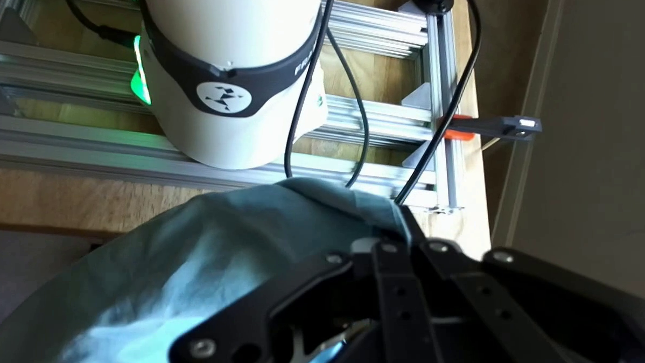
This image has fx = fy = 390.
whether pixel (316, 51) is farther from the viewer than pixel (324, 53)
Nope
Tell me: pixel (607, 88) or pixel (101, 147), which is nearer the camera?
Pixel (101, 147) is closer.
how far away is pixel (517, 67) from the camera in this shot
Estimated at 54.3 in.
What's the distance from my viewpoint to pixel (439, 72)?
I'd say 18.1 in.
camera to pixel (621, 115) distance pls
It's roughly 35.2 in from the lens.
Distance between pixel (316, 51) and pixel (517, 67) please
About 52.1 in, straight-line.
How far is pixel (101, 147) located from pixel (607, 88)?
Looks like 42.7 in.
